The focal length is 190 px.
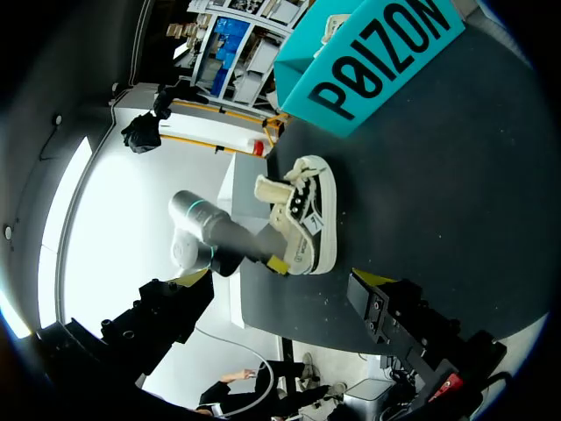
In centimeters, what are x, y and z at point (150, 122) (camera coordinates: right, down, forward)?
(-116.8, -76.1, 120.2)

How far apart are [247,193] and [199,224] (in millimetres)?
266

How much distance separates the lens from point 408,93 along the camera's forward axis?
0.694ft

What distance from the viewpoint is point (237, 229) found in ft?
1.30

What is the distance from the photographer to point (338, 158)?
0.37m

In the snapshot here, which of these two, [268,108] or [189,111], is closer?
[189,111]

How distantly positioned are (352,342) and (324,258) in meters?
0.17

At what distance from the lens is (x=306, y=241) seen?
33.3 centimetres

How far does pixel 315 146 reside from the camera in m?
0.46

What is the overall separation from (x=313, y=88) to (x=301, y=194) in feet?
0.63

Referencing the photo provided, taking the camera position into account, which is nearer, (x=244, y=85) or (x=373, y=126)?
(x=373, y=126)

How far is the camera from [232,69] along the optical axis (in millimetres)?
1656

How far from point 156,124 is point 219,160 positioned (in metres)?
0.91

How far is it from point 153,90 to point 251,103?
1549 mm

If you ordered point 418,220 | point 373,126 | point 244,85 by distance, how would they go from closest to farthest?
1. point 418,220
2. point 373,126
3. point 244,85

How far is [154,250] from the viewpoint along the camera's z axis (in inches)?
54.08

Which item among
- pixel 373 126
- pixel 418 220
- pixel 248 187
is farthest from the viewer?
pixel 248 187

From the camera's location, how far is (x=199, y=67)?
1758 millimetres

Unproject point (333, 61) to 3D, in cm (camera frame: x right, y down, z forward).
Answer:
(7.6, -21.5, 20.1)

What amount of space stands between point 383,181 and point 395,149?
2.27 inches

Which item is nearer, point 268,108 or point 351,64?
point 351,64

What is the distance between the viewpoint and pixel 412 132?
214mm

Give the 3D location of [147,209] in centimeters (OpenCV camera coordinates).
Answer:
(-131.6, 1.0, 146.8)
